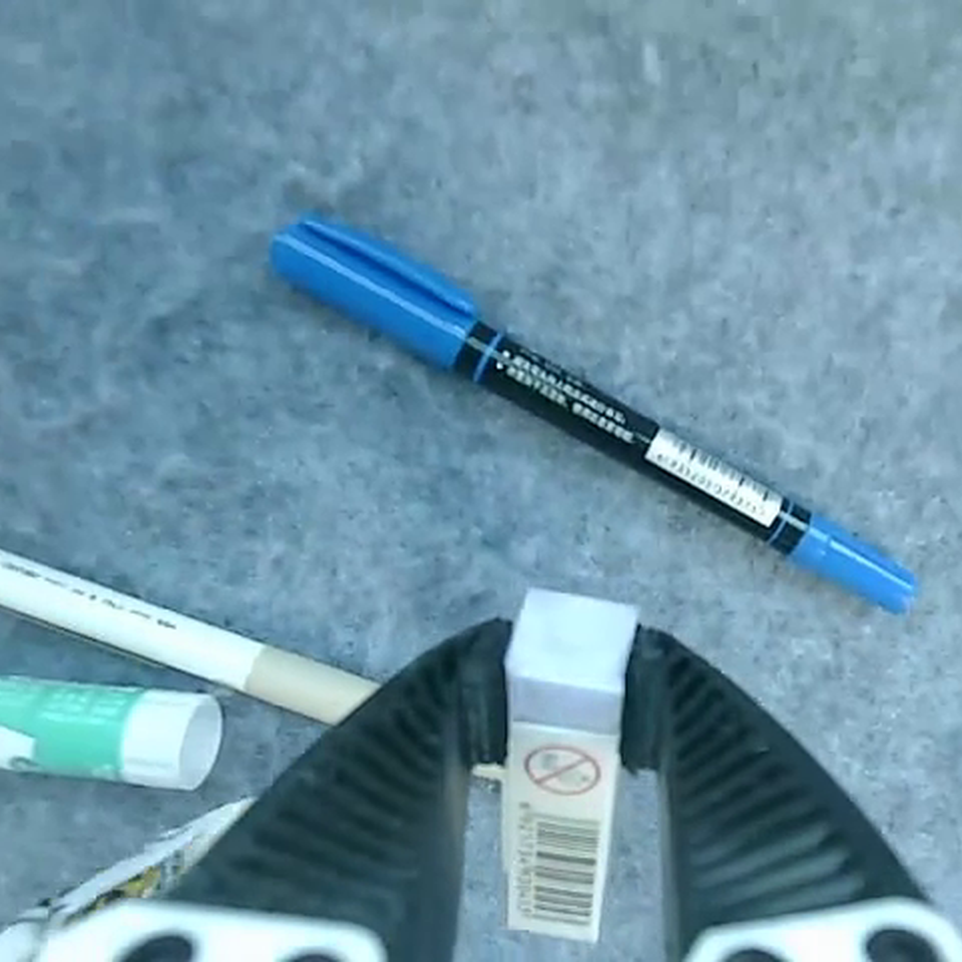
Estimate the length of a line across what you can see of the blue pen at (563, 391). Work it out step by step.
Actual size ≈ 14.2 cm
Opposite edges: (282, 232), (915, 591)
Size in pixels = √((915 − 282)² + (591 − 232)²) = 728 px
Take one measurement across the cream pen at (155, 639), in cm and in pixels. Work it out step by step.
Actual size ≈ 1.1 cm
Opposite edges: (148, 659), (166, 610)
Size in pixels = √((166 − 148)² + (659 − 610)²) = 52 px
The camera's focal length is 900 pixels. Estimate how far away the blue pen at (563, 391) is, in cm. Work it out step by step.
Depth = focal length × actual size ÷ size in pixels = 900 × 14.2 ÷ 728 = 17.6 cm
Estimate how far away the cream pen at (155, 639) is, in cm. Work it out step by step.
Depth = focal length × actual size ÷ size in pixels = 900 × 1.1 ÷ 52 = 19.0 cm
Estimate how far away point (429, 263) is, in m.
0.18
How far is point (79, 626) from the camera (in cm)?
19.0
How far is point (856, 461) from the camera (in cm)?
18.5
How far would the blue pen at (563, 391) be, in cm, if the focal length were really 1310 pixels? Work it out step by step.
Depth = focal length × actual size ÷ size in pixels = 1310 × 14.2 ÷ 728 = 25.6 cm
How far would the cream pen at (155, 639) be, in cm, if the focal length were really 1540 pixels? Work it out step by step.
Depth = focal length × actual size ÷ size in pixels = 1540 × 1.1 ÷ 52 = 32.6 cm
